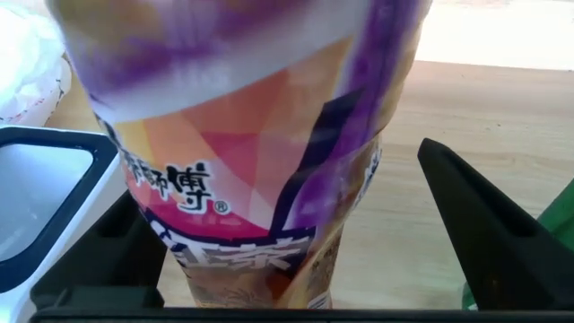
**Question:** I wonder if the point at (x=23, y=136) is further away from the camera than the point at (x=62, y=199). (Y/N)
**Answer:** Y

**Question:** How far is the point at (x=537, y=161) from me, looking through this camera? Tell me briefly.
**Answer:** About 266 millimetres from the camera.

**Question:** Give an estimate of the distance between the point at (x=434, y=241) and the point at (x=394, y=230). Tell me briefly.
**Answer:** Estimated: 27 millimetres.

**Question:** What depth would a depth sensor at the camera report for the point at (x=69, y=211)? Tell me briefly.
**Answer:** Somewhere near 128 millimetres.

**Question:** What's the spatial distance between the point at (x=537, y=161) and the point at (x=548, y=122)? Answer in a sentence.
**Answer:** The distance is about 84 millimetres.

